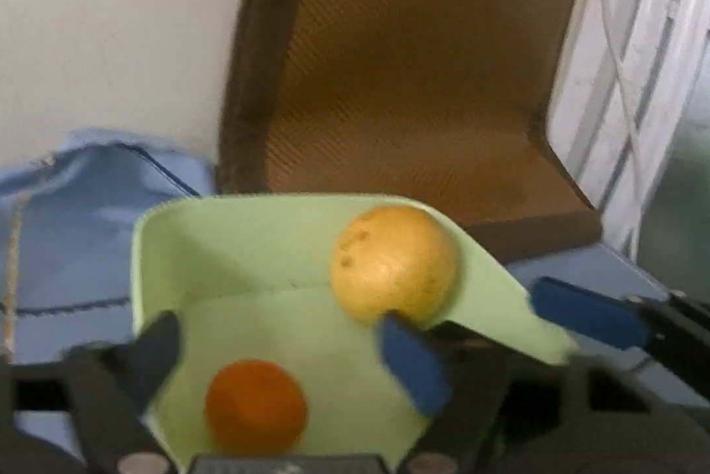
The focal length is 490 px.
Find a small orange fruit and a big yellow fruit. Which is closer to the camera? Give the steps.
Small orange fruit: at (255, 405), depth ≈ 15.9 cm
Big yellow fruit: at (393, 260), depth ≈ 22.0 cm
Compare the depths: 15.9 < 22.0
Closer: small orange fruit
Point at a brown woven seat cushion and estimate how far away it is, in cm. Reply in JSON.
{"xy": [404, 14], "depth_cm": 33.6}
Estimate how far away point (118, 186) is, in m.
0.325
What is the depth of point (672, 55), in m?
0.362
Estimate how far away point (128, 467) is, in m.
0.059
